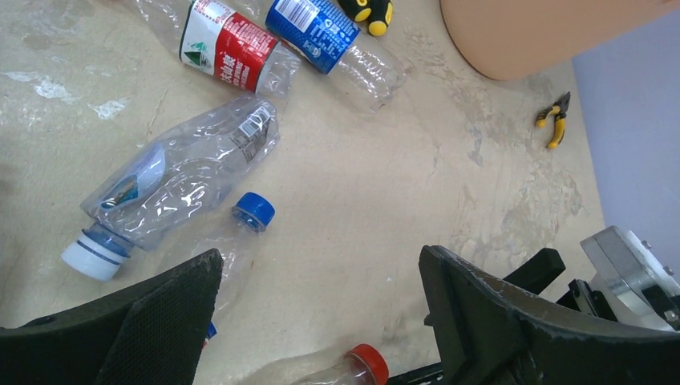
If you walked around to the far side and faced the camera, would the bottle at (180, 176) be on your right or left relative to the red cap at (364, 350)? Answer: right
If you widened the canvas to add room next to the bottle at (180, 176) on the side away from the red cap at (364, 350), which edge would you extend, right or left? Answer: left
